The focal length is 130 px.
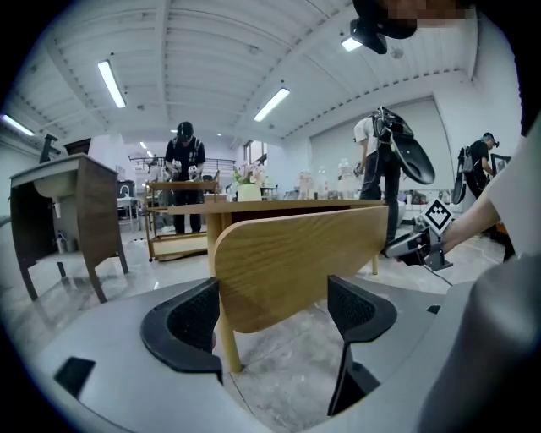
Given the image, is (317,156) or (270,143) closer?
(317,156)

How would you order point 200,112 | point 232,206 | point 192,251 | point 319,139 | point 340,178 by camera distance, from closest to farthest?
point 232,206, point 340,178, point 192,251, point 200,112, point 319,139

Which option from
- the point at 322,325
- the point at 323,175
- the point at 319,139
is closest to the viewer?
the point at 322,325

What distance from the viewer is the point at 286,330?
366 millimetres

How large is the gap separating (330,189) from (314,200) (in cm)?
358.1

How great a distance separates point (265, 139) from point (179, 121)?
9.071 feet

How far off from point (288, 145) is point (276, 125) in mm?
915

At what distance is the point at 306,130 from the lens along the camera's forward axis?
11.568 ft

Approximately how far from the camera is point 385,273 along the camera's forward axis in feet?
2.013

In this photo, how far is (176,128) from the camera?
2.608m

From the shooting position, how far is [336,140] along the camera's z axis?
301.2cm

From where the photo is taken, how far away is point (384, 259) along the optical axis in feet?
2.589

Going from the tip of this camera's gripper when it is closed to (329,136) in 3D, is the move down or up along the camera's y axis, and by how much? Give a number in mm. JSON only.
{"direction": "up", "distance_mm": 2317}

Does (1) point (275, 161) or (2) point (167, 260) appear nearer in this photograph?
(2) point (167, 260)

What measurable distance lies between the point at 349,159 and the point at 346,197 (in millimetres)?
3133

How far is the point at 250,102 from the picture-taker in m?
2.396

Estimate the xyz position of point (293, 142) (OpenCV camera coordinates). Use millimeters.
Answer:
(723, -2523, 4054)

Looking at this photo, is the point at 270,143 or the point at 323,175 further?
the point at 270,143

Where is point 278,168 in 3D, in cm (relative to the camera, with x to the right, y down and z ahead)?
(22.0, -181.4, 481.1)

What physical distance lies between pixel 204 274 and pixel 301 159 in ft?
13.457

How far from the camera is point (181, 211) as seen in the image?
0.187 meters

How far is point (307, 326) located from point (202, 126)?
4.467 metres

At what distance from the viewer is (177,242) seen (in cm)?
94.5

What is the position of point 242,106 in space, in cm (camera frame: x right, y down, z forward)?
(-76.2, -269.0, 256.7)

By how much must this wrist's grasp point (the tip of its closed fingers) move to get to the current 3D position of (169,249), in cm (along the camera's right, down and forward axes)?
(-89.9, 24.0, 79.7)

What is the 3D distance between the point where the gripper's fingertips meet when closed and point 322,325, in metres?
0.484

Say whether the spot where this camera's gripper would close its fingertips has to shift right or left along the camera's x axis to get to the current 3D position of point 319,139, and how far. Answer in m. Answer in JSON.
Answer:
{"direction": "right", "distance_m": 1.424}
